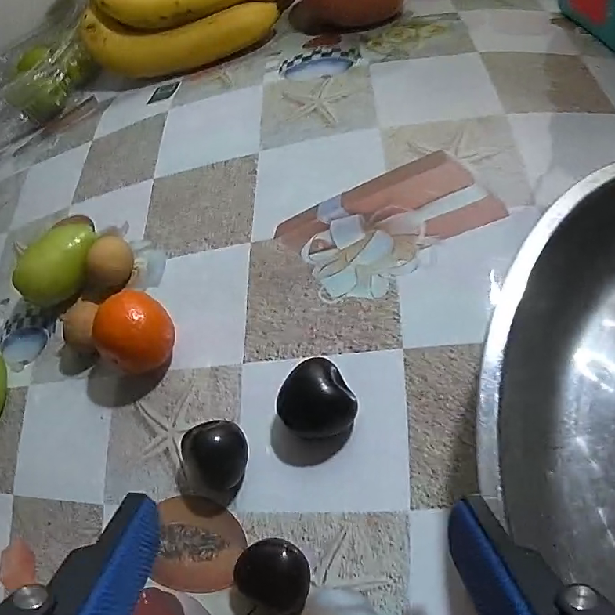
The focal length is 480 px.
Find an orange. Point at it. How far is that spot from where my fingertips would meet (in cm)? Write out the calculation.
Where the fingertips would meet: at (303, 508), depth ≈ 12.9 cm
Orange: at (135, 330), depth ≈ 19.1 cm
Ahead = object depth − fingertip depth = 19.1 − 12.9 = 6.2 cm
Right of the fingertips ≈ -7.0 cm
Down from the fingertips ≈ -5.6 cm
Total distance = √(ahead² + right² + down²) = √(6.2² + (-7.0)² + (-5.6)²) = 10.9 cm
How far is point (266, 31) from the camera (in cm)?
27.6
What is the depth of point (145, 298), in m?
0.197
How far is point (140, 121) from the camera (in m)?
0.291
